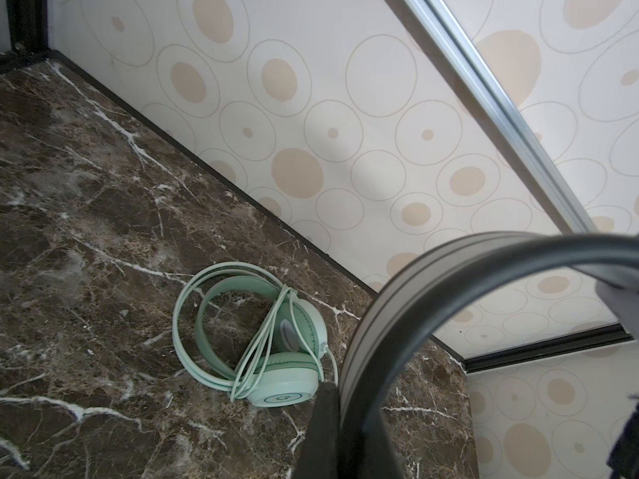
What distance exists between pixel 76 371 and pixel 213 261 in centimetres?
20.1

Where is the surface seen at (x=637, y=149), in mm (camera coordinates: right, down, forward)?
(464, -122, 364)

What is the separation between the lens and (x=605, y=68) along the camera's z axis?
32.0 centimetres

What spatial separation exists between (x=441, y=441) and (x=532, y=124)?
0.63m

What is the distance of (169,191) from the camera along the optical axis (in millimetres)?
481

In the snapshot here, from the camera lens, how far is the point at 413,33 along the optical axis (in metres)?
0.35

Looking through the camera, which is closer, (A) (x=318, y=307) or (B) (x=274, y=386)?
(B) (x=274, y=386)

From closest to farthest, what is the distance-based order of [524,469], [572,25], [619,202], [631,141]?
[572,25] → [631,141] → [619,202] → [524,469]

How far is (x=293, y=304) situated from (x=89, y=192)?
1.037 ft

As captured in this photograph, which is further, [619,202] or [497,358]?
[497,358]

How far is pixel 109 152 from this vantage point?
1.476 ft

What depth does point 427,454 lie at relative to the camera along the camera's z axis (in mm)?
558

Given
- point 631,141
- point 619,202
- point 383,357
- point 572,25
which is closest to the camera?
point 383,357

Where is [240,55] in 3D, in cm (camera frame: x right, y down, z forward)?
(-11.7, -26.0, 43.3)

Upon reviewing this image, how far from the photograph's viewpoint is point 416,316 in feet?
0.20

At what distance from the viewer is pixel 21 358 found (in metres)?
0.30

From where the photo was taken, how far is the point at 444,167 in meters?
0.47

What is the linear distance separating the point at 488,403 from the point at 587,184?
623 mm

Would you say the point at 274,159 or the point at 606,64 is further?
the point at 274,159

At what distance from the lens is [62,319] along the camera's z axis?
335mm

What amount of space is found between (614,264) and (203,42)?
526 millimetres

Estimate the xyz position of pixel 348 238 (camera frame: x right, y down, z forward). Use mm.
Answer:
(69, -3, 630)

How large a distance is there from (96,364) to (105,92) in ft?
1.35
